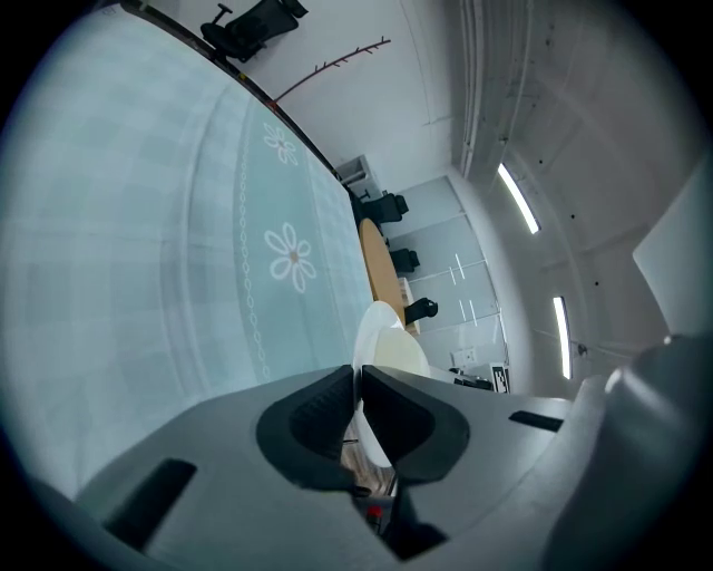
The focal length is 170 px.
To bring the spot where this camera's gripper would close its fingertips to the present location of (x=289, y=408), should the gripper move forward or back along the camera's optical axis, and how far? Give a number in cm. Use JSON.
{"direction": "back", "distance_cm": 5.2}

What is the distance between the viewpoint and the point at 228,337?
0.19m

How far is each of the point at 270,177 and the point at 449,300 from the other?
3.54m

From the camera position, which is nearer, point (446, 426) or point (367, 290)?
point (446, 426)

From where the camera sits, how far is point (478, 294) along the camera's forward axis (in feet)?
9.66

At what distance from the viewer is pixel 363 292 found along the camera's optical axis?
701 mm

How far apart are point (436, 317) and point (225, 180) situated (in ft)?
11.81

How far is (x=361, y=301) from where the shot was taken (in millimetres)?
651

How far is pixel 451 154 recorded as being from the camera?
9.695 ft

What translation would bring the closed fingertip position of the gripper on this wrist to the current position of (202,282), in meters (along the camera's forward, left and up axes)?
(0.060, 0.203, 0.055)

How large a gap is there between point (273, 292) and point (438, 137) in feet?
13.59

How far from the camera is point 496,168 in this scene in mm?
2653

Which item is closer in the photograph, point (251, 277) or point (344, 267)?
point (251, 277)

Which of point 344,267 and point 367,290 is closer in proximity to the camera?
point 344,267

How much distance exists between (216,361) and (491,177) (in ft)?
16.69

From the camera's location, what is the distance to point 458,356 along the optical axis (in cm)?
294.1

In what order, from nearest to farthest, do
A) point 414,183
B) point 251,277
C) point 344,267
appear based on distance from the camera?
point 251,277
point 344,267
point 414,183

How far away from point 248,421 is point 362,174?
3665 millimetres

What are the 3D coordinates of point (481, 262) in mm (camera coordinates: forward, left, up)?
(2973, -2578, 446)

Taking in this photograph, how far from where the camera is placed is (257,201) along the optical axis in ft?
0.94

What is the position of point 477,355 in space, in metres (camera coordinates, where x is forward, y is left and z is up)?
(2.808, -2.435, -1.425)

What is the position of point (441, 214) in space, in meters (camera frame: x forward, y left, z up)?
(3.352, -1.903, 1.550)

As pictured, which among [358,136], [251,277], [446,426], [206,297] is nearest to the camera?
[446,426]

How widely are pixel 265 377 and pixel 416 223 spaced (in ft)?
12.89

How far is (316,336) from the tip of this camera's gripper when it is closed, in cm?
27.2

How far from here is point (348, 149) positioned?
2669 millimetres

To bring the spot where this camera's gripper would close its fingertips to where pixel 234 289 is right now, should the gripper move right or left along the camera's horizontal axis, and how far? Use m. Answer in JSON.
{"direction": "left", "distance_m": 0.183}
